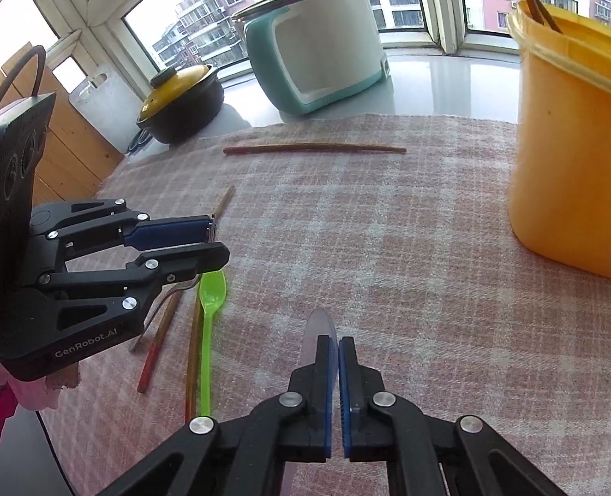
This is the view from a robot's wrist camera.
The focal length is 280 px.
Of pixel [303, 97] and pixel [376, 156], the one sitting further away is pixel [303, 97].
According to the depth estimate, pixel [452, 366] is 5.2 inches from the camera.
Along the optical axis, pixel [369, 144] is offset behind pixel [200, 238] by 2.7 inches.
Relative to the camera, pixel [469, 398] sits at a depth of 4.7 inches.
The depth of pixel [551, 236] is 4.7 inches.
